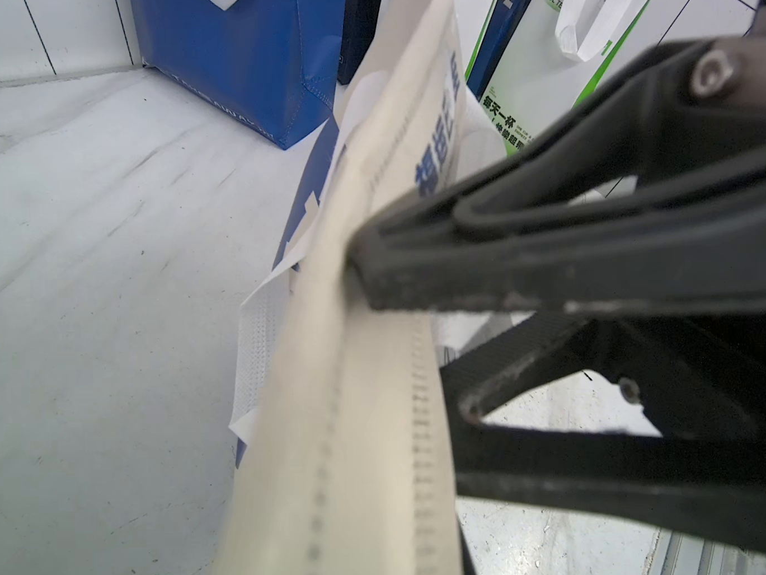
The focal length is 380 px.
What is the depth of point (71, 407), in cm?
23.9
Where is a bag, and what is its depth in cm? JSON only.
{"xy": [249, 45], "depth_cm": 36.0}
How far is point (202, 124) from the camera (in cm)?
40.9
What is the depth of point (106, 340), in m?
0.266
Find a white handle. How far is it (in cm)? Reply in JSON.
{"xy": [224, 0], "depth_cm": 34.2}
